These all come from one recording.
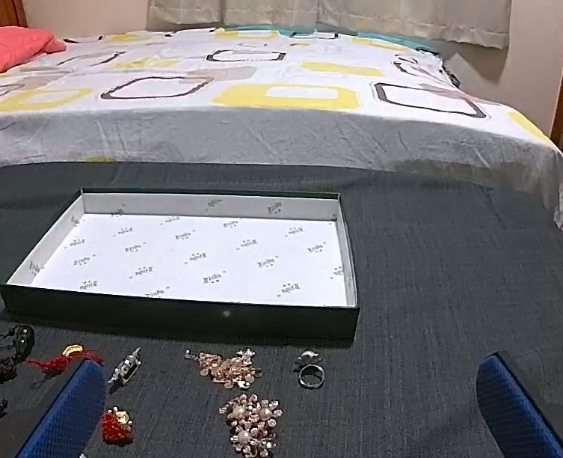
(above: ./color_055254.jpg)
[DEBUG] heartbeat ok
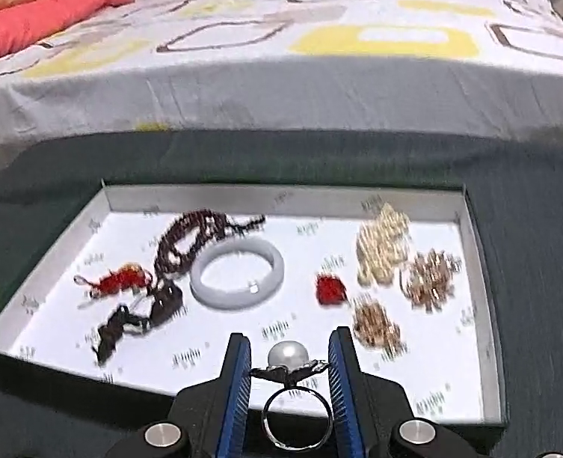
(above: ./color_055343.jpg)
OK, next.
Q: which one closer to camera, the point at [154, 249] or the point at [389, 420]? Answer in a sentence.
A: That would be the point at [389, 420].
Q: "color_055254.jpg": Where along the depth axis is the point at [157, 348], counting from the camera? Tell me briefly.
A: Around 0.36 meters.
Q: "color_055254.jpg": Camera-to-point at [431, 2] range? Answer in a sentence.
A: It's 1.77 meters away.
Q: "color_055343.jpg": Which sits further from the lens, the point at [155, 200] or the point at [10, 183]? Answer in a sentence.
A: That would be the point at [10, 183].
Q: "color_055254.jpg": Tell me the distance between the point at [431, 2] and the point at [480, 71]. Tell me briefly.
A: approx 0.44 meters
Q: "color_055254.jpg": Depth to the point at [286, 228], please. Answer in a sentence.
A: The camera is 0.53 meters from the point at [286, 228].
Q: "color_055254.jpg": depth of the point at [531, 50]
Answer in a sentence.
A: That's 1.90 meters.
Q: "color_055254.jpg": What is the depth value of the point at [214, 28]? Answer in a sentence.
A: I'd estimate 1.99 meters.
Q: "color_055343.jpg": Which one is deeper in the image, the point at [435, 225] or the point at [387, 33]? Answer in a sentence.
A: My answer is the point at [387, 33].
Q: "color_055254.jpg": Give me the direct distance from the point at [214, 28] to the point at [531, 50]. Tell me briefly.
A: approx 1.55 meters
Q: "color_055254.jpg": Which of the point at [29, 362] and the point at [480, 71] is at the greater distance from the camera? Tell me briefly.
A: Probably the point at [480, 71].
